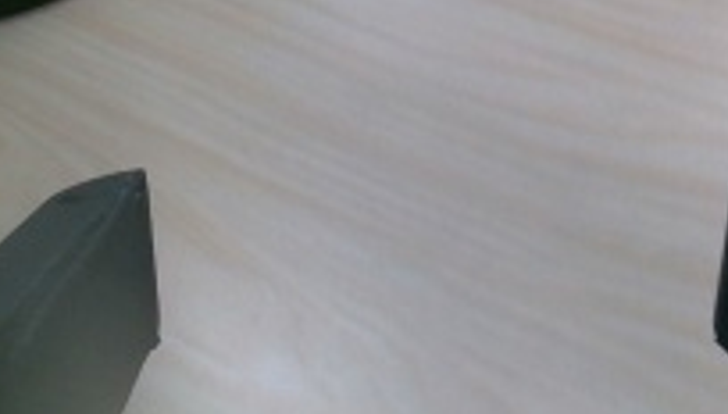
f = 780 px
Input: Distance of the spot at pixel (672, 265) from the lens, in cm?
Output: About 23.5 centimetres from the camera.
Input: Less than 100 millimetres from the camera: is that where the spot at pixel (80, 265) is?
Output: Yes.
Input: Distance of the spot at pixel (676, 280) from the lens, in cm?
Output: Around 23.2 centimetres.
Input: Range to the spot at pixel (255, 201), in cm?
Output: 25.9 centimetres.
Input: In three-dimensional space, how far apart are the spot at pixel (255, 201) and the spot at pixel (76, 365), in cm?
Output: The distance is about 18.1 centimetres.
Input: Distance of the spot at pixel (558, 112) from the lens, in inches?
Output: Estimated at 10.7 inches.
